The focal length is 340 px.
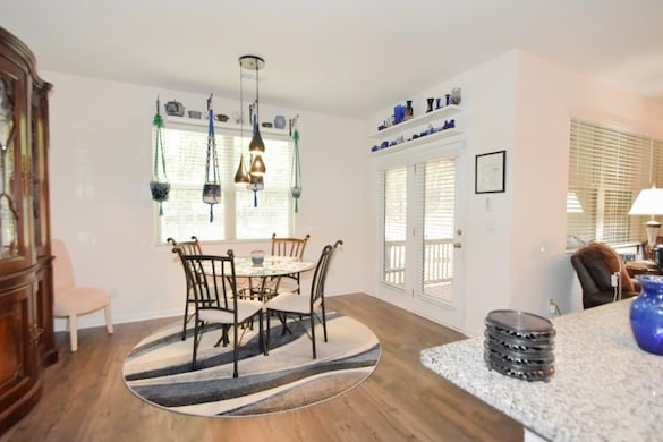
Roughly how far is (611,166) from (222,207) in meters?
4.71

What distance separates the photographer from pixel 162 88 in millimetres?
3911

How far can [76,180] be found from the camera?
11.7ft

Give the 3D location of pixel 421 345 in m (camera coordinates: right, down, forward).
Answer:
(0.85, 1.18, 3.25)

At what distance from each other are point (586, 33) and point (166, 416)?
4.20 metres

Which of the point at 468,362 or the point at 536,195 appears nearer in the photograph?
the point at 468,362

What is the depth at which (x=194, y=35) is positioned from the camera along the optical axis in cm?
273

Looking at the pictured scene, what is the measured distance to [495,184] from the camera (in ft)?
10.7

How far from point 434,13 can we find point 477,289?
2.53 meters

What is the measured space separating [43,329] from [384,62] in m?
3.75

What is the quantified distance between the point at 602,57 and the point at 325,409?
12.9ft

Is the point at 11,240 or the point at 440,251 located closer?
the point at 11,240

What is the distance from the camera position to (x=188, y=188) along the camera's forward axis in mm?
4108

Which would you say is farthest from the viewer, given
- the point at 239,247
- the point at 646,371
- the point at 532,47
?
the point at 239,247

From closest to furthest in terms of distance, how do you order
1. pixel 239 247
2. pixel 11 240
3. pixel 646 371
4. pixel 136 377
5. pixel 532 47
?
pixel 646 371
pixel 11 240
pixel 136 377
pixel 532 47
pixel 239 247

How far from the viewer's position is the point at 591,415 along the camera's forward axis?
0.80 m

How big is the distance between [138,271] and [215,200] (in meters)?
1.36

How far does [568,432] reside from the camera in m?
0.75

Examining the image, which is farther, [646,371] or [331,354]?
[331,354]

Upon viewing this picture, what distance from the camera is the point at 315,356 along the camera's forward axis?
9.43 feet

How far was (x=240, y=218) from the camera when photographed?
444cm

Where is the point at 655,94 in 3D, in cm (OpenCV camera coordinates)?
(394, -154, 426)

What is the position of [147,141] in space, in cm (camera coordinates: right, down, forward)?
(-213, -92, 387)
